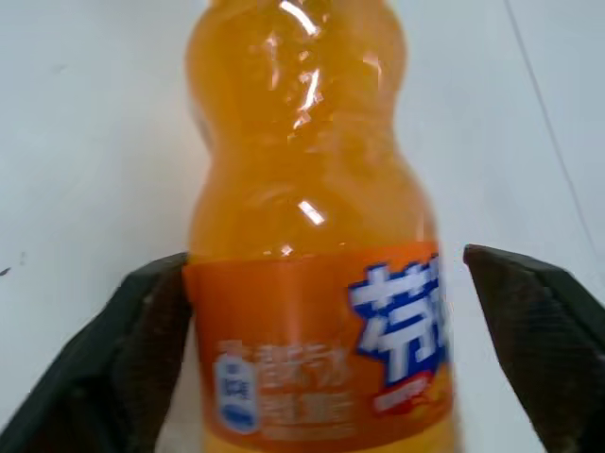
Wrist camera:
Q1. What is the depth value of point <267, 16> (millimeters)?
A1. Roughly 78 millimeters from the viewpoint.

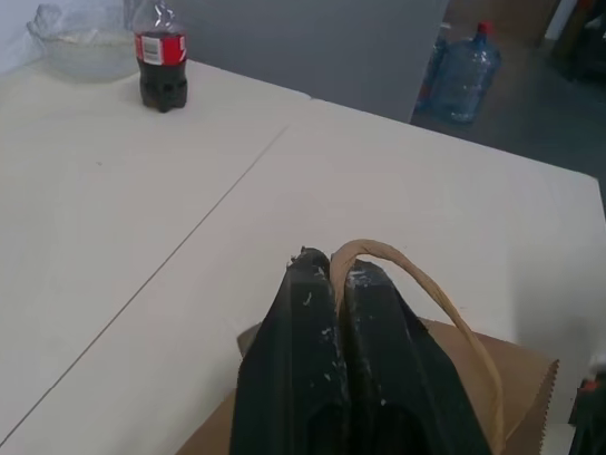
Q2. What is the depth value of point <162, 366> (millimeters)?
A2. Roughly 307 millimeters from the viewpoint.

